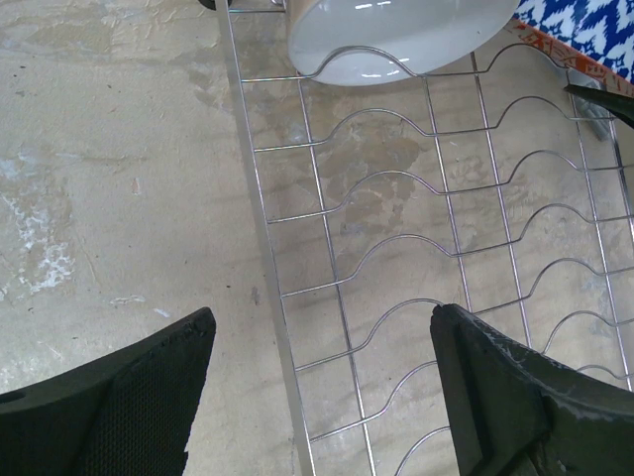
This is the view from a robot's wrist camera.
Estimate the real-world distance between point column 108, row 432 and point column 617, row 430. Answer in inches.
about 3.5 inches

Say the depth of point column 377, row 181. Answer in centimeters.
about 29.8 centimeters

